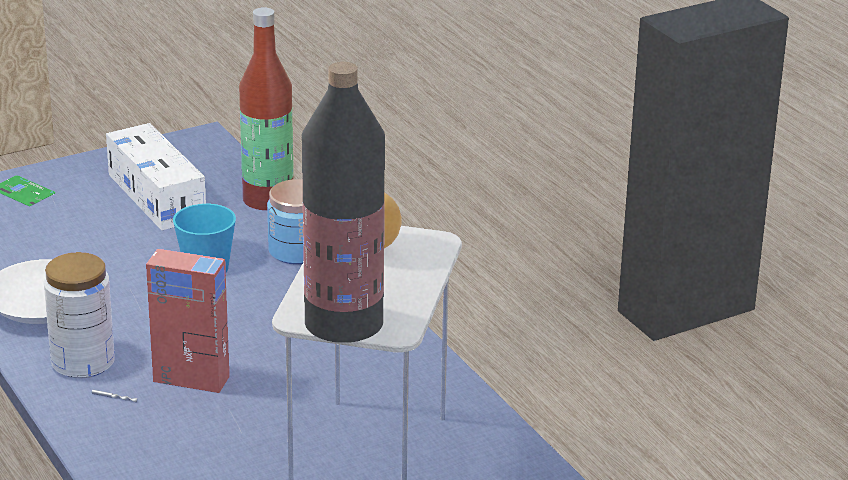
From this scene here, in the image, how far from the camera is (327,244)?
2165 mm

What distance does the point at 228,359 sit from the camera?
260.1 cm

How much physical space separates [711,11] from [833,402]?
0.745 metres

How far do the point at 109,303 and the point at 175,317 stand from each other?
101 mm

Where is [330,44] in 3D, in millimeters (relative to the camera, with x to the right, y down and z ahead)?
(-230, -481, 5003)

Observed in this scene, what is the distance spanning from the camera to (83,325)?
2563mm

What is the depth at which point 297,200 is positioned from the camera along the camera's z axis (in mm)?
2821

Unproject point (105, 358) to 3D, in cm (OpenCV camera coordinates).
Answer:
(-40.8, 15.2, 260.7)

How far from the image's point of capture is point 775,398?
146.39 inches

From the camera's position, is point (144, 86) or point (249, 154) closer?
point (249, 154)

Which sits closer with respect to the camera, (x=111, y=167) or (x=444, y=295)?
(x=444, y=295)

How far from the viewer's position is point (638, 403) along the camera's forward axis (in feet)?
12.130

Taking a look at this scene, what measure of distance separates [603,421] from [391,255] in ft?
4.415

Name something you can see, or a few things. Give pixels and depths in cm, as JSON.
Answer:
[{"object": "bottle", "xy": [265, 117], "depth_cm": 291.5}, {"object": "box", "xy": [153, 173], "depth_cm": 293.5}]

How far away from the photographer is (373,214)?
2.160 m

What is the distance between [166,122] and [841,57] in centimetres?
165.9

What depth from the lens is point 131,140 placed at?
3022 millimetres

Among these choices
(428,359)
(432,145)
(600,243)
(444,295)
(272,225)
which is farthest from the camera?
(432,145)
